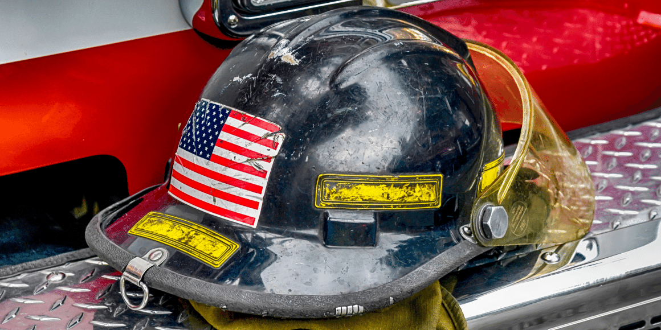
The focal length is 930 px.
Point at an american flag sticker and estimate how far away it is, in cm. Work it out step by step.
Position in the image: (225, 162)
Edges: (220, 217), (229, 107)
Size in the image = sqrt((229 - 220)**2 + (217 - 107)**2) = 110 px
Actual size ~ 8.7 cm
Depth = focal length * actual size / size in the image = 930 * 8.7 / 110 = 73.6 cm
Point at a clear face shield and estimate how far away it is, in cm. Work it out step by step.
Position in the image: (533, 167)
Edges: (497, 50), (549, 242)
Size in the image = sqrt((549 - 497)**2 + (242 - 50)**2) = 199 px
Actual size ~ 18.1 cm
Depth = focal length * actual size / size in the image = 930 * 18.1 / 199 = 84.6 cm
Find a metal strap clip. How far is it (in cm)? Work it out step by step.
Position in the image: (138, 273)
Edges: (125, 303), (156, 247)
Size in the image = sqrt((156 - 125)**2 + (303 - 247)**2) = 64 px
Actual size ~ 4.9 cm
Depth = focal length * actual size / size in the image = 930 * 4.9 / 64 = 71.2 cm
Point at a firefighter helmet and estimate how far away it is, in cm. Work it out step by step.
Position in the image: (345, 173)
Edges: (87, 233), (551, 122)
Size in the image = sqrt((551 - 87)**2 + (233 - 122)**2) = 477 px
Actual size ~ 37.6 cm
Depth = focal length * actual size / size in the image = 930 * 37.6 / 477 = 73.3 cm
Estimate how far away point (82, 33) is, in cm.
78.4
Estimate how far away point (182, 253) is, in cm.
71.9
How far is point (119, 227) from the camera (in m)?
0.76
